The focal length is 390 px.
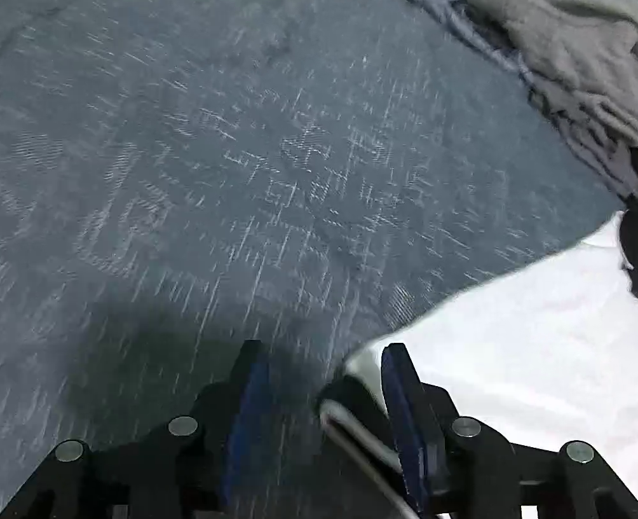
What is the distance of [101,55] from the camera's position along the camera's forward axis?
0.143 m

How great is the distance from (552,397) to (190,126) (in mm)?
218

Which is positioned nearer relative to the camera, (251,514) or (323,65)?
(251,514)

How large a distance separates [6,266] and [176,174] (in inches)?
2.93

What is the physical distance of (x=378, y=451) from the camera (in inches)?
4.47

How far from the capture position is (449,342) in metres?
0.161

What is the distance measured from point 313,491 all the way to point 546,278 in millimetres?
175

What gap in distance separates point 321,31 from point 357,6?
0.182 ft

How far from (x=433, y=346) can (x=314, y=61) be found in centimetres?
15.9

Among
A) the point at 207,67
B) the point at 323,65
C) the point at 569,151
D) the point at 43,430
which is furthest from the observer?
the point at 569,151

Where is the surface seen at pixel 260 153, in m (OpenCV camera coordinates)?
(-0.025, -0.045, 0.160)

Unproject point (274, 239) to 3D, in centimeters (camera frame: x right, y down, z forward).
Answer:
(-1.7, -0.8, 14.9)

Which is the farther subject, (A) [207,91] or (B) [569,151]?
(B) [569,151]

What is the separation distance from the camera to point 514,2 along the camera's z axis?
25.6 centimetres

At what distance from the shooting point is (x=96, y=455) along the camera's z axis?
66 millimetres

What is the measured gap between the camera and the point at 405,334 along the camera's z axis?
0.155m

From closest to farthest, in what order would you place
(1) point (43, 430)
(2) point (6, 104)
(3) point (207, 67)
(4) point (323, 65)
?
(1) point (43, 430) → (2) point (6, 104) → (3) point (207, 67) → (4) point (323, 65)

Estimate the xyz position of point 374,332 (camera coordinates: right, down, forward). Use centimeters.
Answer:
(2.2, 2.9, 15.2)

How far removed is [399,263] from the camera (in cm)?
16.9

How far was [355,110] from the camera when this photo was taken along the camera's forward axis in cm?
19.3

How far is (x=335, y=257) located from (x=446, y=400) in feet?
0.268

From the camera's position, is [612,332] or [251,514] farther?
[612,332]

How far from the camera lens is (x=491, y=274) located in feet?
0.622
